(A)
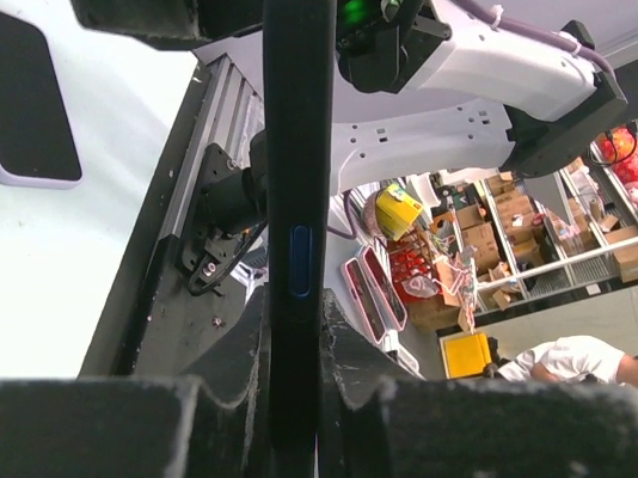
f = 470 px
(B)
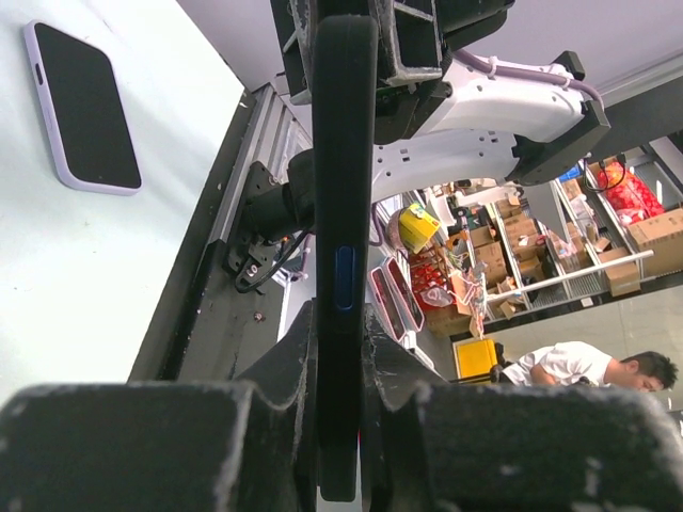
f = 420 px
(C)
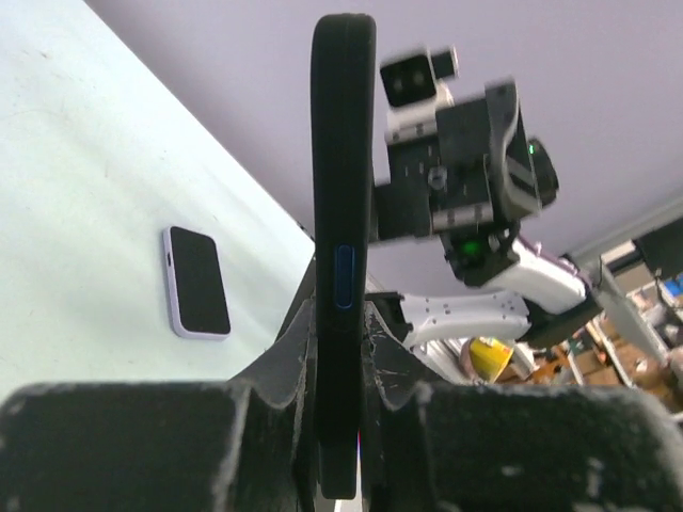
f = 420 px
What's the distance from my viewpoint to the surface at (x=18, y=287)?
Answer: 359 millimetres
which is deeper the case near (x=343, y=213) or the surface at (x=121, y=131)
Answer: The surface at (x=121, y=131)
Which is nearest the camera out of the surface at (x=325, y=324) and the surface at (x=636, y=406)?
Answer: The surface at (x=636, y=406)
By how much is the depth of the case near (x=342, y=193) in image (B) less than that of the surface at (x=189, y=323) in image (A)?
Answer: 354 millimetres
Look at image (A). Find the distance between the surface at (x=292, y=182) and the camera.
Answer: 88 millimetres
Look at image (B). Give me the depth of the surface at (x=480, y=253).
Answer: 4727 millimetres
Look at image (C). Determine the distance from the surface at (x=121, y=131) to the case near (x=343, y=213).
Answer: 589 millimetres
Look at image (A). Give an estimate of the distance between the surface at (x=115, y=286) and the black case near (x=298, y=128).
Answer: 352 millimetres
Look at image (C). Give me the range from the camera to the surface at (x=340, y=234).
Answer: 88 millimetres
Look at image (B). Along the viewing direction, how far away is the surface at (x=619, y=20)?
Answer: 658 millimetres
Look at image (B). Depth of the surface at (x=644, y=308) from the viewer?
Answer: 4188 millimetres
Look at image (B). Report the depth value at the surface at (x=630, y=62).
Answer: 708 millimetres
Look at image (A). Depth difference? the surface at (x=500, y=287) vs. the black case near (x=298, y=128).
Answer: 4405 millimetres
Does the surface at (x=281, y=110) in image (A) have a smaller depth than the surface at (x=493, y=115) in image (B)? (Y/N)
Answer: Y
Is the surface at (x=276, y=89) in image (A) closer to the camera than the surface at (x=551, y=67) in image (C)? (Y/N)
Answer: Y
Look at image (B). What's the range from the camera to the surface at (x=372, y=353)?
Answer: 95 millimetres
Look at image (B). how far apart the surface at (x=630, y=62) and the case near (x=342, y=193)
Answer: 855 millimetres
